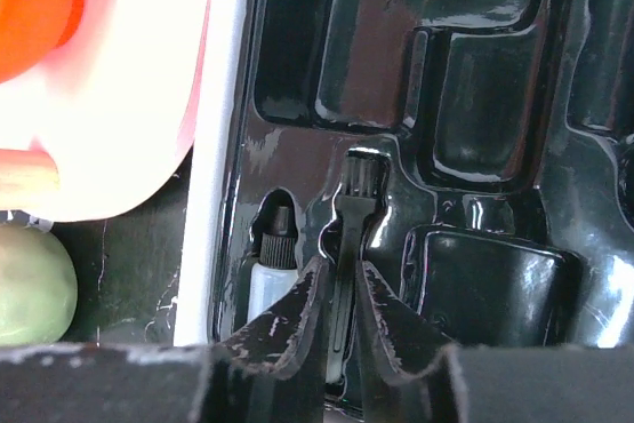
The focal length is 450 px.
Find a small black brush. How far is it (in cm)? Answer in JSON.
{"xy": [358, 202], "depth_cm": 15.1}
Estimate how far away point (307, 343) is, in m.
0.084
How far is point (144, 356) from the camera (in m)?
0.034
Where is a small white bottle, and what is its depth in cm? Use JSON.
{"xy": [274, 274], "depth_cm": 16.3}
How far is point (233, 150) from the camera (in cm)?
16.4
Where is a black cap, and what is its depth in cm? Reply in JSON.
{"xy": [279, 238], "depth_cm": 16.1}
